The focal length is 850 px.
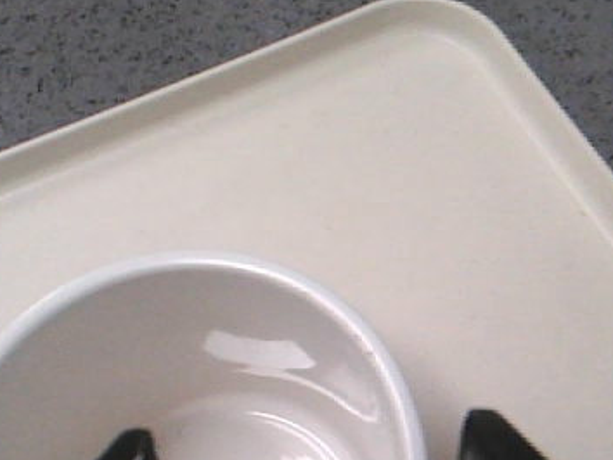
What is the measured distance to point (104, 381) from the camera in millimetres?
212

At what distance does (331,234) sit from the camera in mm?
284

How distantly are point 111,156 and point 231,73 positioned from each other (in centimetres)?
5.2

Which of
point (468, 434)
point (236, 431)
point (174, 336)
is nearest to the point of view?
point (468, 434)

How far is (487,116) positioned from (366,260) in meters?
0.071

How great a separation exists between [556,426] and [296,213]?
4.20 inches

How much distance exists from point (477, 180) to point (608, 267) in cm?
5.1

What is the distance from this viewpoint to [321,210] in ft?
0.948

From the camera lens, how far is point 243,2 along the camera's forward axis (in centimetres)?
34.0

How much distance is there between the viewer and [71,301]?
0.184m

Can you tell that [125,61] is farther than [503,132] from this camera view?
Yes

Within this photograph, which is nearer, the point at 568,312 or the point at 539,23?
the point at 568,312

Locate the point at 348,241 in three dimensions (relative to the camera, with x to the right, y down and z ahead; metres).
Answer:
(0.014, 0.004, 0.283)

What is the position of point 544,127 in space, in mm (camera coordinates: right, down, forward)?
(82, -35, 294)

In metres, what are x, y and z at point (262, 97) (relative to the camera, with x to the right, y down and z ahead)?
(-0.016, -0.048, 0.313)

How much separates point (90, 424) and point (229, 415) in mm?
48

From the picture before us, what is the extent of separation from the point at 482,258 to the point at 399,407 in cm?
11.7

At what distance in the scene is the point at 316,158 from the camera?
0.983ft

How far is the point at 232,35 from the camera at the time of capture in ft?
1.089

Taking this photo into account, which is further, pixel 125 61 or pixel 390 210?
pixel 125 61

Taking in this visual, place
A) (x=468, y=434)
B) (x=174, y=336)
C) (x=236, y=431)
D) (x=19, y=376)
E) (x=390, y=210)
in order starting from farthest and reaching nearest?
(x=390, y=210), (x=236, y=431), (x=174, y=336), (x=19, y=376), (x=468, y=434)

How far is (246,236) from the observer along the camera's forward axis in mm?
286

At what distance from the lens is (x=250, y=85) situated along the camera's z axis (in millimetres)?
313
